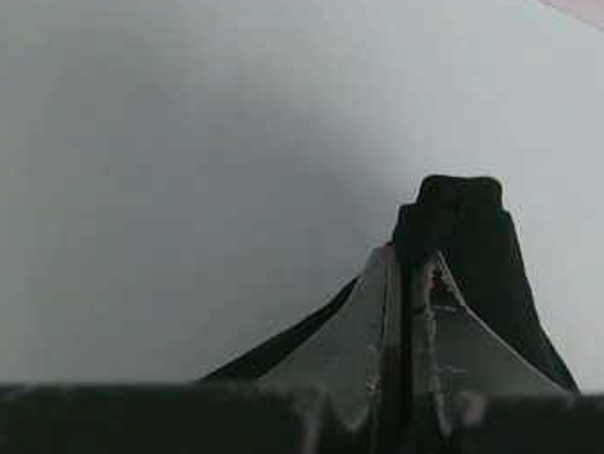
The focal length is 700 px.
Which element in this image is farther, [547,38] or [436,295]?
[547,38]

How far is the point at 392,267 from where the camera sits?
0.428ft

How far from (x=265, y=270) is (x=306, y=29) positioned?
0.091m

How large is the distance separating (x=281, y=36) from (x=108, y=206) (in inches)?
3.38

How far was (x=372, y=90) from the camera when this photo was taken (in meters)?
0.266

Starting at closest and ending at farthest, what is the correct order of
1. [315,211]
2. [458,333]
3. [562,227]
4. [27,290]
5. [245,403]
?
[245,403], [458,333], [27,290], [315,211], [562,227]

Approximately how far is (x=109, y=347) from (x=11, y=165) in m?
0.065

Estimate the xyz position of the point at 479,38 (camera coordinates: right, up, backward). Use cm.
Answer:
(7.5, 8.0, -28.1)

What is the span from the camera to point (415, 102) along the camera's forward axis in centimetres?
27.1

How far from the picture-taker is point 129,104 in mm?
241

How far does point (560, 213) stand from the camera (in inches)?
11.36

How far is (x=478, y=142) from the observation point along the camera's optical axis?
10.97 inches

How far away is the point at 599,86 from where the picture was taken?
29.9cm

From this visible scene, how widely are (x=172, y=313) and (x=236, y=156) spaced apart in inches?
2.27

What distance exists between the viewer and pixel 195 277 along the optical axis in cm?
24.4

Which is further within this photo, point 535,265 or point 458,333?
point 535,265

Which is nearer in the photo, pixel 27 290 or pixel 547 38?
pixel 27 290

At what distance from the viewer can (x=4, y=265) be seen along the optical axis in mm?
229

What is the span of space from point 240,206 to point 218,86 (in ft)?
0.141

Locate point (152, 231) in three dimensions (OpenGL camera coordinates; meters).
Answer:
(-0.048, -0.001, -0.241)

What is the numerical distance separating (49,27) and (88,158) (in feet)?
0.145

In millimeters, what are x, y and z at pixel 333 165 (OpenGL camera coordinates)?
(12, 24, -260)

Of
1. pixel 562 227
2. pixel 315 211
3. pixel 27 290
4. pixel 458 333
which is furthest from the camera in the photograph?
pixel 562 227
